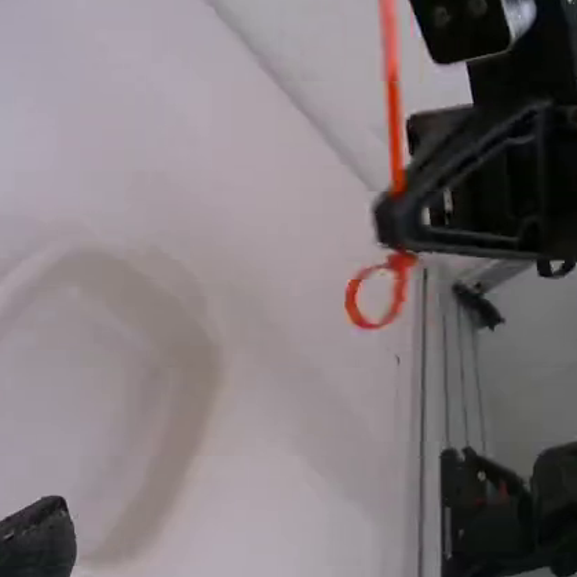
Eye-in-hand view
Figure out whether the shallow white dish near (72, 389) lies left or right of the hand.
Left.
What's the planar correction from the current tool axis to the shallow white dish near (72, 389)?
Left: 0.158 m; down: 0.101 m.
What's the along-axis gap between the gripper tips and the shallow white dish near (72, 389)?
Approx. 0.202 m.
